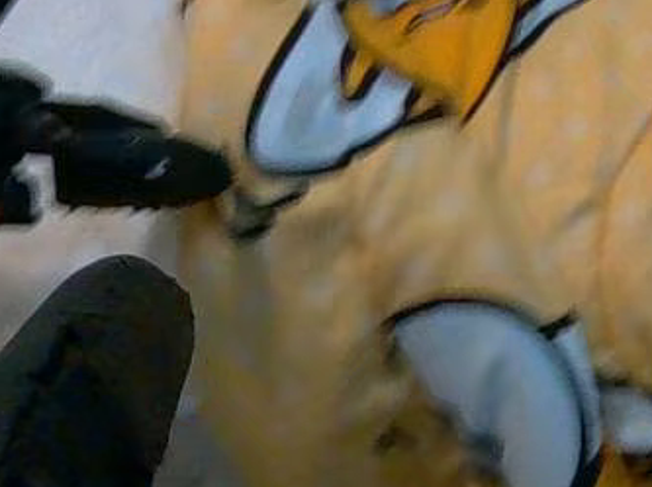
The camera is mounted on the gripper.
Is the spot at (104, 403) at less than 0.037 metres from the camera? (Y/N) N
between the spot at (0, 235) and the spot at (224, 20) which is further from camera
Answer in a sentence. Checking the spot at (0, 235) against the spot at (224, 20), the farther from the camera turns out to be the spot at (0, 235).
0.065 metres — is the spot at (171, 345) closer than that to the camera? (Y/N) N
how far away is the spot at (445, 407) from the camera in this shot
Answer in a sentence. The z-distance from the camera to the spot at (445, 407) is 0.346 metres.
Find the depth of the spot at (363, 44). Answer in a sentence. In this image, the depth of the spot at (363, 44) is roughly 0.342 metres.
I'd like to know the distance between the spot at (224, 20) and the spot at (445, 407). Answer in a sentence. A string stretched from the spot at (224, 20) to the spot at (445, 407) would measure 0.198 metres.
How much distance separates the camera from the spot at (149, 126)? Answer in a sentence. The distance between the lens and the spot at (149, 126) is 0.320 metres.
